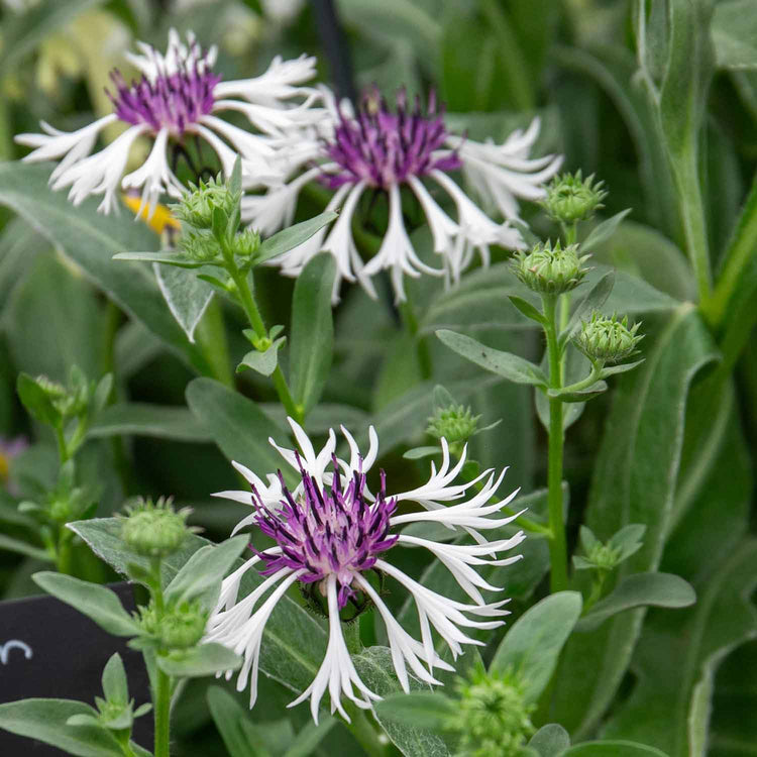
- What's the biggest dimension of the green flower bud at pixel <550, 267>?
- I'd put the green flower bud at pixel <550, 267> at 1.2cm.
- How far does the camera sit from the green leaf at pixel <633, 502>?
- I'd estimate 34.6cm.
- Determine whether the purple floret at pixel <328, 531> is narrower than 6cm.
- yes
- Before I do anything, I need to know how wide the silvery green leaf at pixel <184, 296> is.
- Somewhere near 0.9cm.
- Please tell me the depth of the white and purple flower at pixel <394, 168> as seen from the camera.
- That's 35.6cm.
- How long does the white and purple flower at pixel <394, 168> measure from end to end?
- 7.0cm, roughly.
